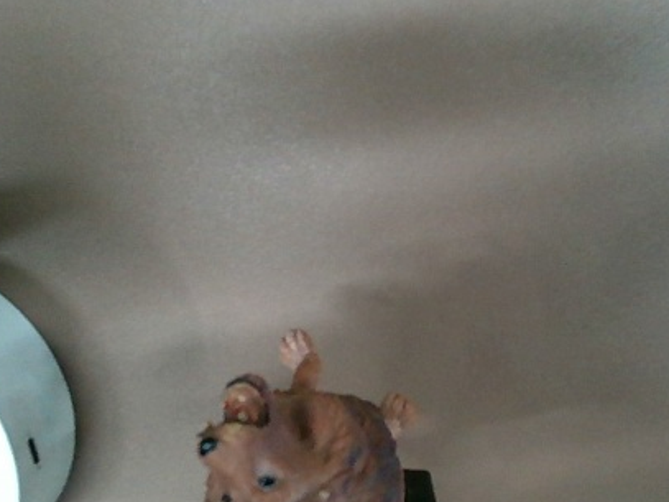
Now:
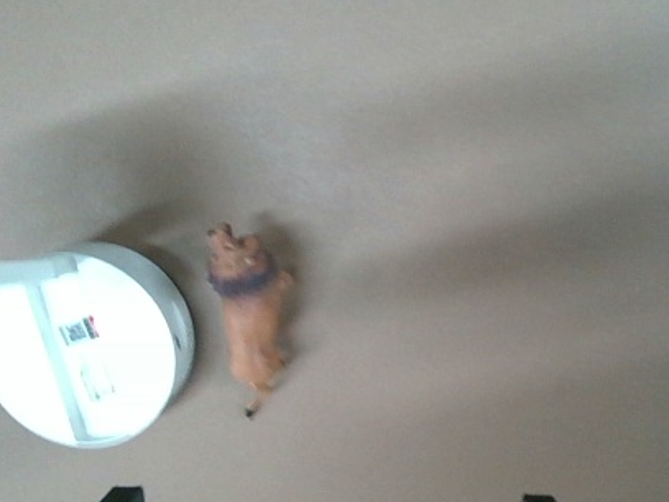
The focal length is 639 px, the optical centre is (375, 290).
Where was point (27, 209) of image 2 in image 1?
out of view
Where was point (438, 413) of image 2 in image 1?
out of view
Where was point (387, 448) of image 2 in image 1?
out of view
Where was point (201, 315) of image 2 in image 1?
[88, 387]
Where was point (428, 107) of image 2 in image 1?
[535, 33]
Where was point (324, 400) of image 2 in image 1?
out of view
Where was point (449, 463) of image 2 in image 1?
out of view
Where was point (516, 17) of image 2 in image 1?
out of view
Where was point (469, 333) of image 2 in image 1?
[562, 444]
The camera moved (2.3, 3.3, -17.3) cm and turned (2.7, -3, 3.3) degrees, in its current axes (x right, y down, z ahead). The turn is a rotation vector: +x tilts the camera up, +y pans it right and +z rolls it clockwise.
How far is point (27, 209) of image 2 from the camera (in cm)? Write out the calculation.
In image 1: out of view, so can't triangulate
Depth by eye ~ 38.4 cm
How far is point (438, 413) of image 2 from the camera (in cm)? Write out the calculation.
In image 1: out of view, so can't triangulate
Depth by eye ~ 40.2 cm
